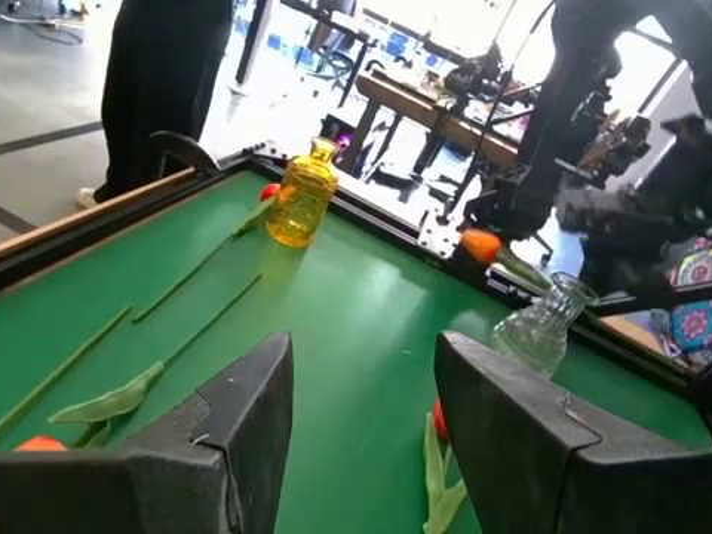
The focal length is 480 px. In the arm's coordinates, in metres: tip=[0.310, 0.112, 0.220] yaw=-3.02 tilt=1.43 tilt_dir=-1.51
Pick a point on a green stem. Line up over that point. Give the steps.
Green stem: pixel (40, 390)
Where the gripper would land: below the picture
Offset right in the picture ≈ -0.125 m
Offset up in the picture ≈ 0.148 m
Picture right, in the arm's axes = (cos(yaw), sin(yaw)) = (cos(-3.02), sin(-3.02)) = (-0.993, -0.121)
Picture up, in the arm's axes = (-sin(yaw), cos(yaw)) = (0.121, -0.993)
Move = offset right × picture right + offset up × picture up = -0.125 × (-0.993, -0.121) + 0.148 × (0.121, -0.993) = (0.142, -0.132) m
New position = tip + move = (0.310, 0.112) + (0.142, -0.132) = (0.452, -0.020) m
Distance to move = √(0.142² + (-0.132)²) = 0.194 m
Already lined up (within 0.02 m)? 0.194 ≥ 0.02, so no
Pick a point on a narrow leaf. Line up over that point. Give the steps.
Narrow leaf: pixel (432, 451)
Where the gripper would land: below the picture
Offset right in the picture ≈ 0.165 m
Offset up in the picture ≈ 0.183 m
Picture right, in the arm's axes = (cos(yaw), sin(yaw)) = (cos(-3.02), sin(-3.02)) = (-0.993, -0.121)
Picture up, in the arm's axes = (-sin(yaw), cos(yaw)) = (0.121, -0.993)
Move = offset right × picture right + offset up × picture up = 0.165 × (-0.993, -0.121) + 0.183 × (0.121, -0.993) = (-0.142, -0.202) m
New position = tip + move = (0.310, 0.112) + (-0.142, -0.202) = (0.168, -0.090) m
Distance to move = √((-0.142)² + (-0.202)²) = 0.247 m
Already lined up (within 0.02 m)? 0.247 ≥ 0.02, so no
